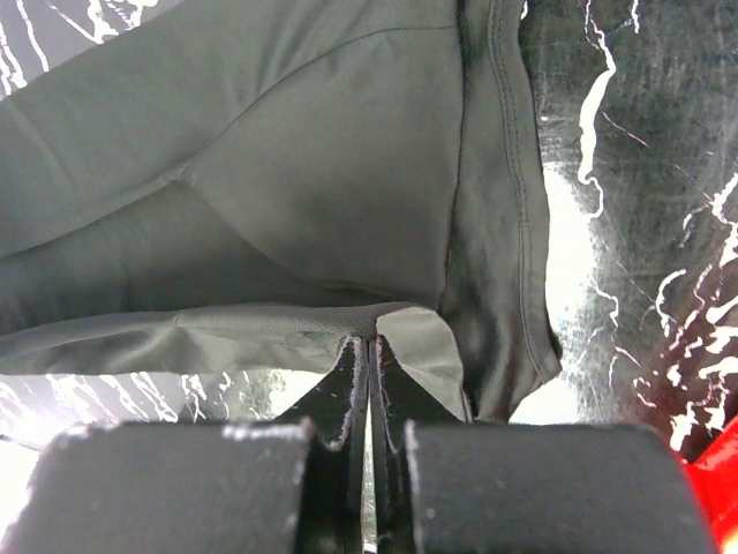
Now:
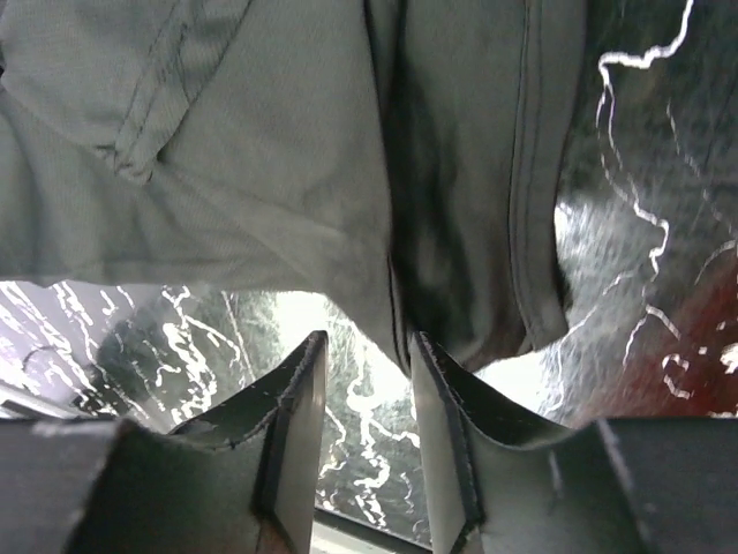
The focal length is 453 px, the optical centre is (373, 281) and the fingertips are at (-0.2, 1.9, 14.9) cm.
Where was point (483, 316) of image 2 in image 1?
[507, 363]
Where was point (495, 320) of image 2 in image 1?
[514, 365]
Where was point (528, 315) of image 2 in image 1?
[537, 363]
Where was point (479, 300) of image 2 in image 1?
[504, 354]
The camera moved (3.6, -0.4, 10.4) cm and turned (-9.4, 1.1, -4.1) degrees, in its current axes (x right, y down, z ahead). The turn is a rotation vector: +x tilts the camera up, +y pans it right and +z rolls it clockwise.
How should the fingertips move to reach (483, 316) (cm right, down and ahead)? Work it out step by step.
Same point in image 1: (507, 363)
Lens distortion: small
Corrected for the turn = (507, 363) rotated by (9.4, -1.1, 4.1) degrees = (492, 296)
Disparity in y = 296 - 316 = -20 px
Pixels from centre = 296 - 281 = 15 px
Depth = (focal length × move down - pixels from centre × move ahead) / disparity = (453 × (-0.4) - 15 × 10.4) / (-20) = (-181.2 - 156) / (-20) = -337.2 / (-20) = 16.9 cm
Right of the camera = (x - centre x) × depth / focal length = (483 - 373) × 16.9 / 453 = 4.1 cm
Down from the camera = (y - centre y) × depth / focal length = (316 - 281) × 16.9 / 453 = 1.3 cm
From the fingertips = (right, down, depth) - fingertips = (4.1, 1.3, 16.9) - (-0.2, 1.9, 14.9) = (4.3, -0.6, 2.0) cm
Between the fingers? no
